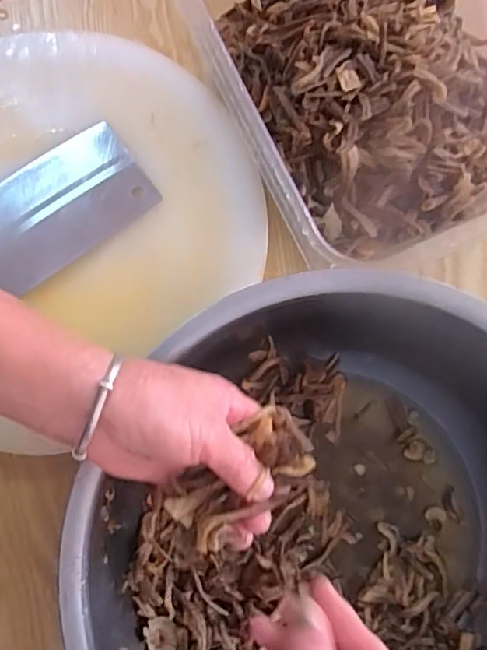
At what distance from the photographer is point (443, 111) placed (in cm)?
47.7

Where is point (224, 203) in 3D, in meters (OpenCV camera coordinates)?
(-0.018, -0.105, 0.476)

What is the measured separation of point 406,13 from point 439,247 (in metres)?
0.199

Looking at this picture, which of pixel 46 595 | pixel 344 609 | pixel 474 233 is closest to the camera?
pixel 344 609

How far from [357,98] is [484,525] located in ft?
1.173

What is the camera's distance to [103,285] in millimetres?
459

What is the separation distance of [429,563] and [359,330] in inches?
7.74

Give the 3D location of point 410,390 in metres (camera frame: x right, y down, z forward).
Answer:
(0.136, 0.052, 0.475)

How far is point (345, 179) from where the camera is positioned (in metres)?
0.460

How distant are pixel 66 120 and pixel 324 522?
0.411 meters

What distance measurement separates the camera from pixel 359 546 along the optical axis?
1.550 feet

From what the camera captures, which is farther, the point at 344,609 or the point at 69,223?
the point at 69,223

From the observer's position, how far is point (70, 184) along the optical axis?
0.478m

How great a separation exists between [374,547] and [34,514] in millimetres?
278

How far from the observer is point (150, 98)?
1.605ft

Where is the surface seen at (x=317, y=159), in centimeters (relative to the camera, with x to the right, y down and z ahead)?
(6.1, -14.2, 47.2)

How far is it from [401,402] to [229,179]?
0.786 ft

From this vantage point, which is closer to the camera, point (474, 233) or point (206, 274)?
point (474, 233)

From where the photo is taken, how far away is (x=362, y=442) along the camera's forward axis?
0.482 metres

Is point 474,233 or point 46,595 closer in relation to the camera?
point 474,233

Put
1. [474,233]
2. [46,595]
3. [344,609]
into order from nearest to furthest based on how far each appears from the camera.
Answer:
[344,609]
[474,233]
[46,595]

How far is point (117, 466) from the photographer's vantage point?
1.083 feet

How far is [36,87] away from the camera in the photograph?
486 mm
